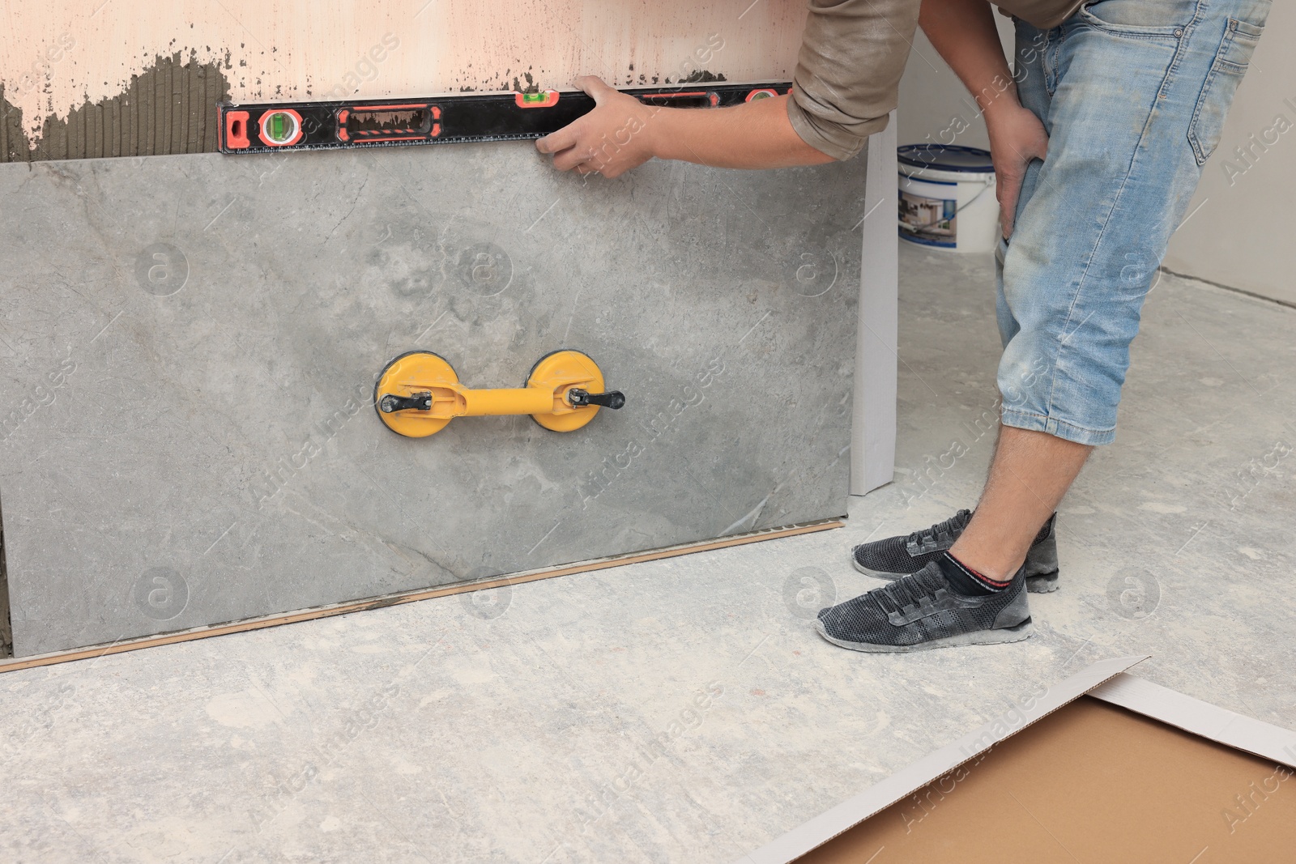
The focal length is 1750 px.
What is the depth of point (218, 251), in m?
2.095
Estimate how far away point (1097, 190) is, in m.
2.147
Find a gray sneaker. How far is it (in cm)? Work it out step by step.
Position in the image: (941, 539)
Endpoints: (850, 552), (1055, 555)
Span in the image = √((1055 − 850)² + (555 − 552)²) = 205 px
Physical span ≈ 28.9 cm
Depth = focal length × physical span / span in the image = 1750 × 28.9 / 205 = 246.7 cm
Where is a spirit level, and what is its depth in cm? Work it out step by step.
Position in the image: (444, 117)
Endpoints: (222, 132), (790, 86)
Span in the image = √((790 − 222)² + (132 − 86)²) = 570 px
Physical span ≈ 69.4 cm
Depth = focal length × physical span / span in the image = 1750 × 69.4 / 570 = 213.1 cm
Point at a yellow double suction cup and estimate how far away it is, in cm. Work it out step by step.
Position in the image: (446, 399)
Endpoints: (373, 397), (617, 391)
Span in the image = √((617 − 373)² + (397 − 391)²) = 244 px
Physical span ≈ 31.3 cm
Depth = focal length × physical span / span in the image = 1750 × 31.3 / 244 = 224.5 cm
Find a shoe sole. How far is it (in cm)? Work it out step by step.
Position in the image: (946, 641)
Endpoints: (820, 634), (1034, 631)
Span in the image = √((1034 − 820)² + (634 − 631)²) = 214 px
Physical span ≈ 28.5 cm
Depth = focal length × physical span / span in the image = 1750 × 28.5 / 214 = 233.1 cm
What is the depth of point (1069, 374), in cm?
219.3
